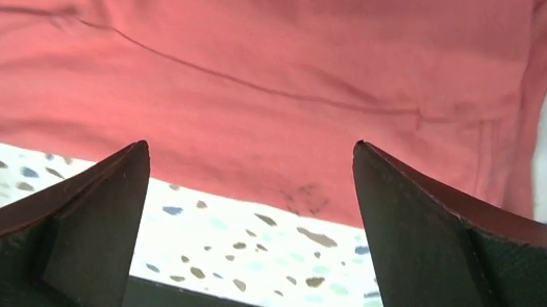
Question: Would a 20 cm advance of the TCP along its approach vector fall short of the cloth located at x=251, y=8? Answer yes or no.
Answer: no

